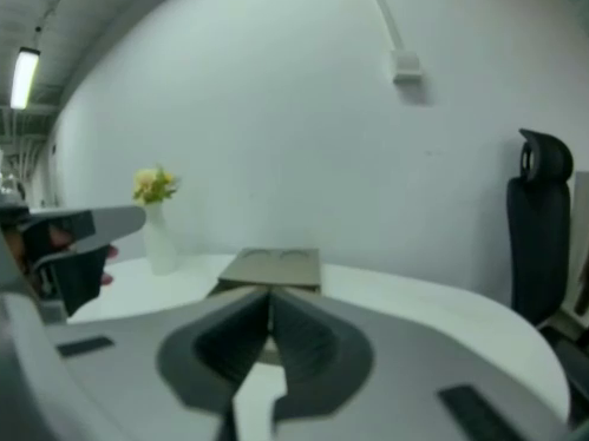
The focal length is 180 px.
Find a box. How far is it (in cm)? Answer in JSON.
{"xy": [272, 268], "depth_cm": 43.9}
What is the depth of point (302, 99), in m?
0.493
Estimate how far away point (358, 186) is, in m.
0.484
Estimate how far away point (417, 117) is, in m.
0.392
